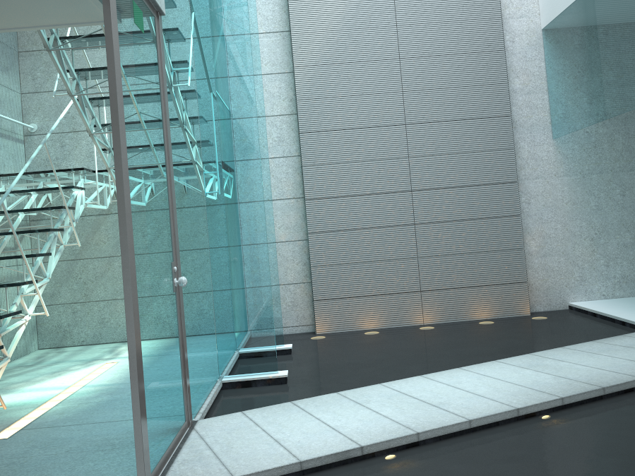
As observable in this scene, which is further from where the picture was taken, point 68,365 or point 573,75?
point 573,75

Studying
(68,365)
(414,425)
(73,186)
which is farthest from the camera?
(68,365)

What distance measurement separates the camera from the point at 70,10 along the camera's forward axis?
9.30 feet

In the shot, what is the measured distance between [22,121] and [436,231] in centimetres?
403

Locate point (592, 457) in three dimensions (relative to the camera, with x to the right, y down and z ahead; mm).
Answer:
(1052, 841, 2438)

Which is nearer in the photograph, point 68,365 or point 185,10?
point 185,10

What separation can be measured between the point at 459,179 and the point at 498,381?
2721 mm

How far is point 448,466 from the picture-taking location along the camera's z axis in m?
2.48

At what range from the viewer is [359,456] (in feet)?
8.60

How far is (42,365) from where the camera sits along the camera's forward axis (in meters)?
5.10

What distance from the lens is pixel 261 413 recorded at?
10.5 feet

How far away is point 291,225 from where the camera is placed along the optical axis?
5959mm

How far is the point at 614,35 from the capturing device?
4631 millimetres

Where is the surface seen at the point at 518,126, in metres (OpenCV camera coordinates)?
(1.93, -1.07, 5.98)

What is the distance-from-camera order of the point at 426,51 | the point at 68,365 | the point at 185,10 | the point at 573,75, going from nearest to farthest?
1. the point at 185,10
2. the point at 68,365
3. the point at 573,75
4. the point at 426,51

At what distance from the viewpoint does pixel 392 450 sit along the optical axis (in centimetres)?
268

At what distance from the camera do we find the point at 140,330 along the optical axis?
2.38 m

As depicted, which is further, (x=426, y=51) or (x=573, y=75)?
(x=426, y=51)

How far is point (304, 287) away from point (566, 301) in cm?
250

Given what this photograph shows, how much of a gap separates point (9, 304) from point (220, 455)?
3593 mm

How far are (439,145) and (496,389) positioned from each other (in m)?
3.01

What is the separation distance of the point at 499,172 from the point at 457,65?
1077mm

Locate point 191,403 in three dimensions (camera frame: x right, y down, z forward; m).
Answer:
(-0.63, 0.83, 3.18)
